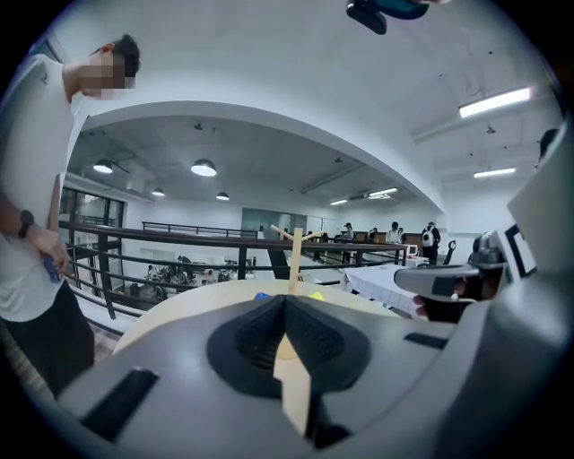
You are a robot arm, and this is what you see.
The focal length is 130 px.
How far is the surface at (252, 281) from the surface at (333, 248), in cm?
84.6cm
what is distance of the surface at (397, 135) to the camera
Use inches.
70.9in
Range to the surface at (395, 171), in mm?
1705mm
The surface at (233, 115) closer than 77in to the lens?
Yes
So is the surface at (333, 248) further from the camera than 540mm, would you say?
Yes
